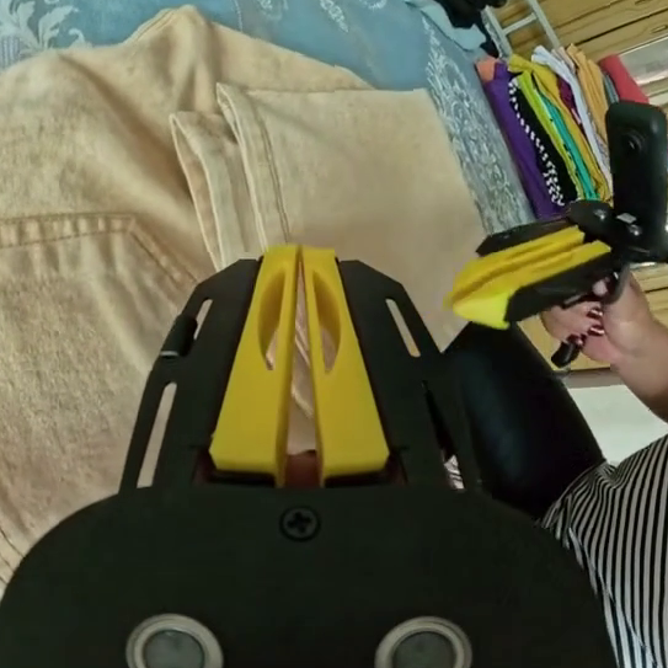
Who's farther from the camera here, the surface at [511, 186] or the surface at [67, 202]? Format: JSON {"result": "surface at [511, 186]"}
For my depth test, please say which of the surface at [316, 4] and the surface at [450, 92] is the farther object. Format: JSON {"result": "surface at [450, 92]"}
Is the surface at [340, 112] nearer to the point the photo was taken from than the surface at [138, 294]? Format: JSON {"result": false}
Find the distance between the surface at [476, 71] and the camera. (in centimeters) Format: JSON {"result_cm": 80.0}
